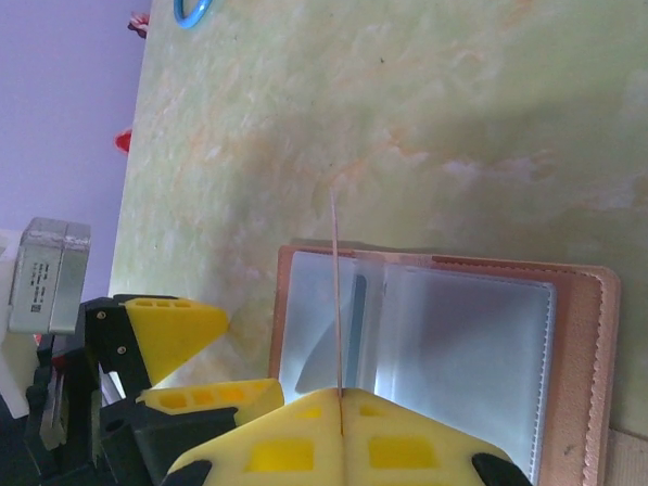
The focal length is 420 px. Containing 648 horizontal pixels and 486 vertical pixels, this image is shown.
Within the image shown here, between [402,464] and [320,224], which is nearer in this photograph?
[402,464]

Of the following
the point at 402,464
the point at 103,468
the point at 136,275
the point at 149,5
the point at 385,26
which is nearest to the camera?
the point at 402,464

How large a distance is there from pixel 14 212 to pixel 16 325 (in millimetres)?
510

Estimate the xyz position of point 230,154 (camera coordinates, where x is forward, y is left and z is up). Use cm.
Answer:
(31.3, 6.9, 6.5)

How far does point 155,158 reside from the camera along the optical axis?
467mm

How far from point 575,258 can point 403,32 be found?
0.123 metres

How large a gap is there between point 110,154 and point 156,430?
581mm

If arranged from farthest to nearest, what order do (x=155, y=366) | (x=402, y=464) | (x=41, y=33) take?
(x=41, y=33), (x=155, y=366), (x=402, y=464)

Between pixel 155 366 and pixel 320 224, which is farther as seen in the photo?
pixel 155 366

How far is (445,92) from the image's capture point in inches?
6.36

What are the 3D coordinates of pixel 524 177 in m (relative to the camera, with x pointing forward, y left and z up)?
(0.133, -0.064, 0.021)

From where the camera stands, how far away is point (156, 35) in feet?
1.724

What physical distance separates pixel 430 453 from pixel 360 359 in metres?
0.111

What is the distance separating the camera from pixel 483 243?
0.465ft

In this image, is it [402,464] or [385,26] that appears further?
[385,26]

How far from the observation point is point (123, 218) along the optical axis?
0.558m

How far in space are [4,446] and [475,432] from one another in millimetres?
173

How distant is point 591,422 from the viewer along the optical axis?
0.359 ft

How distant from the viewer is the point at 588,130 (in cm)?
11.9

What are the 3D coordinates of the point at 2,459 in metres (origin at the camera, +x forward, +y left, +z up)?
(0.160, 0.121, -0.081)

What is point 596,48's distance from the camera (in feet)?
0.393

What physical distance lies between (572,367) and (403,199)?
87mm

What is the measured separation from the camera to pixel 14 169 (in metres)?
0.567
